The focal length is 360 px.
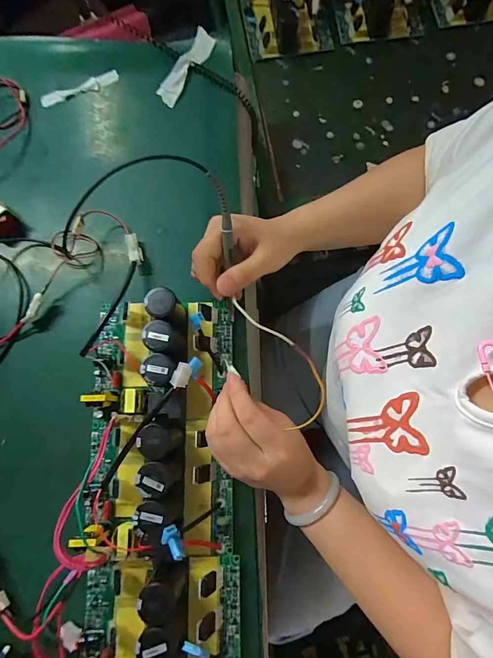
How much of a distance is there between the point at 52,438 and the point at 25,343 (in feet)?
0.34

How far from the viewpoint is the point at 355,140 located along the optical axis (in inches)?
21.56

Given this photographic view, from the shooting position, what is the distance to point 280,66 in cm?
57.6

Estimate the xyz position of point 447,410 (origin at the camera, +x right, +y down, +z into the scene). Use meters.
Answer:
(0.126, 0.051, 0.218)

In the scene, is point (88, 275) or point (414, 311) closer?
point (414, 311)

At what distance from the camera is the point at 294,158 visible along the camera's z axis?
0.55 metres

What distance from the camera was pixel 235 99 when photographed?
0.44 meters

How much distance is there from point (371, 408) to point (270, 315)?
0.35 metres

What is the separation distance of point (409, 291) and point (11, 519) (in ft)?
1.31

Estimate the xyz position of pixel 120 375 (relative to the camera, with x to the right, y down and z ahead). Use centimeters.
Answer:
(-12.7, 4.7, 36.9)

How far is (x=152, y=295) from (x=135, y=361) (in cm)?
7.9

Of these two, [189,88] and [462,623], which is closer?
[462,623]

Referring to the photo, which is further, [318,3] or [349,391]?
[318,3]

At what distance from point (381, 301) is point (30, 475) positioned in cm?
35.9

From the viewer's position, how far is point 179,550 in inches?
11.06

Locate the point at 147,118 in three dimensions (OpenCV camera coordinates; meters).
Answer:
(-0.120, -0.255, 0.444)

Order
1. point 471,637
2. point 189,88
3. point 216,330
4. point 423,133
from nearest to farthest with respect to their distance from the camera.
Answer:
point 471,637
point 216,330
point 189,88
point 423,133

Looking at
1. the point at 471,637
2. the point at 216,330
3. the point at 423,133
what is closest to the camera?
the point at 471,637

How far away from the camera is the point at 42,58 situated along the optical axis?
46.5cm

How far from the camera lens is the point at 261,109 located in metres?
0.56

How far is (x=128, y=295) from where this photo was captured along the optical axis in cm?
38.9

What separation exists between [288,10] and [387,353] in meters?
0.57

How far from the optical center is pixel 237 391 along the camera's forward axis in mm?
306
